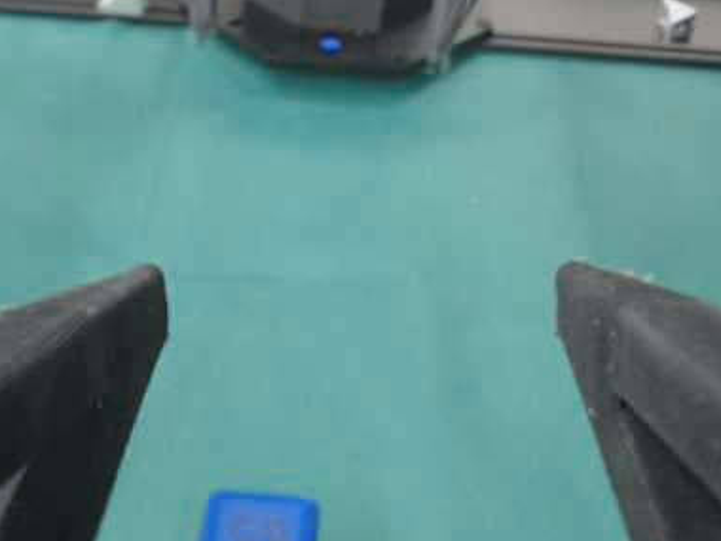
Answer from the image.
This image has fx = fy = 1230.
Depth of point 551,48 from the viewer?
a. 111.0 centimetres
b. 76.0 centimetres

b

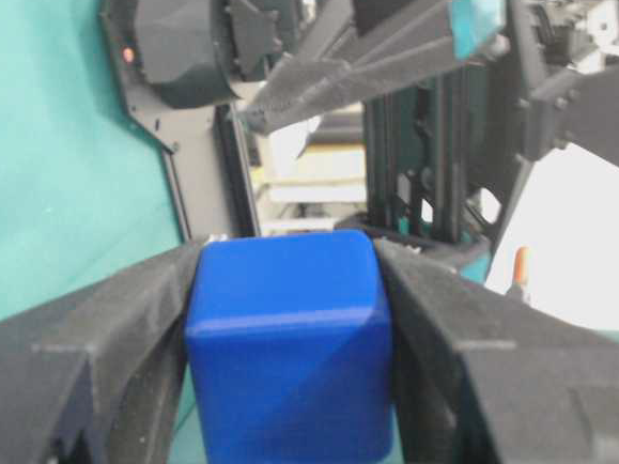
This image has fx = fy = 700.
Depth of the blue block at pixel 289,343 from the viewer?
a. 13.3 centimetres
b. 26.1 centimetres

a

